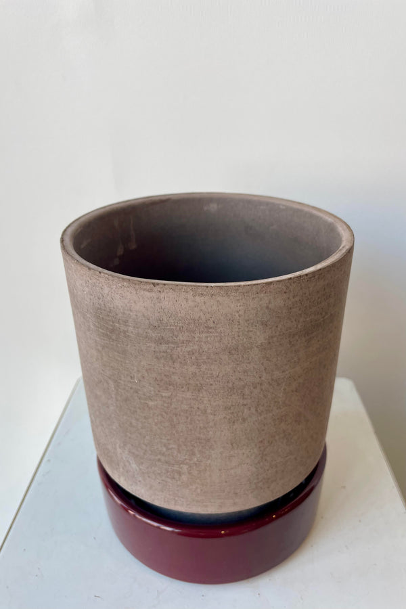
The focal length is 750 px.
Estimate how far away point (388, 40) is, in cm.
55.5
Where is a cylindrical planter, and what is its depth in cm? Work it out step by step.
Location: (208, 344)
Endpoints: (205, 193), (208, 517)
Span in pixels = sqrt((208 - 205)**2 + (517 - 193)**2) = 324 px
Real span ~ 18.5 cm
Distance from the camera = focal length * real span / span in pixels = 750 * 18.5 / 324 = 42.8 cm
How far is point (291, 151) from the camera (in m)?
0.598
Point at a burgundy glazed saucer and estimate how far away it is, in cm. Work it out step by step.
Location: (215, 540)
Endpoints: (120, 538), (308, 530)
Span in pixels = sqrt((308 - 120)**2 + (538 - 530)**2) = 188 px
Real span ~ 11.9 cm
Distance from the camera = focal length * real span / span in pixels = 750 * 11.9 / 188 = 47.5 cm
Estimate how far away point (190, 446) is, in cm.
42.3
